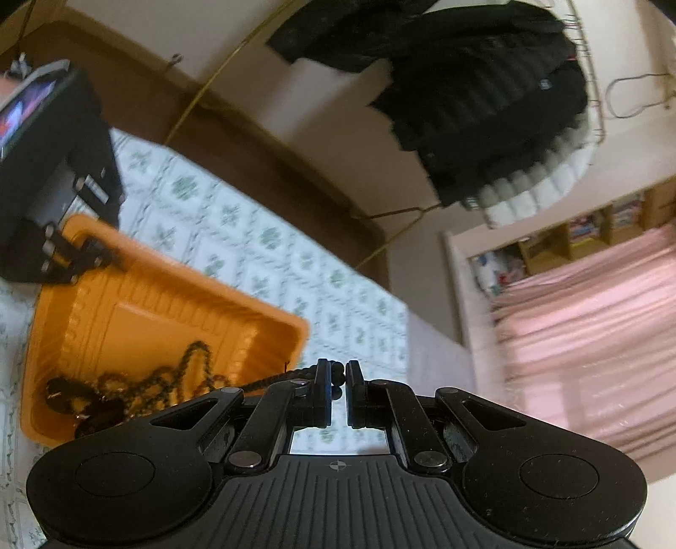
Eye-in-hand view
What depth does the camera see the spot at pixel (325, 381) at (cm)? 10.1
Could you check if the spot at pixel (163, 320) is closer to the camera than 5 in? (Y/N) N
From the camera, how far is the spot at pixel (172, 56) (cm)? 93.3
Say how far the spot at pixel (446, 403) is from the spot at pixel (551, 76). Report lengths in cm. 100.8
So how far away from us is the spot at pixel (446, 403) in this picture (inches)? 3.1
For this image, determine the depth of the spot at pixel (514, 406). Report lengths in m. 1.701
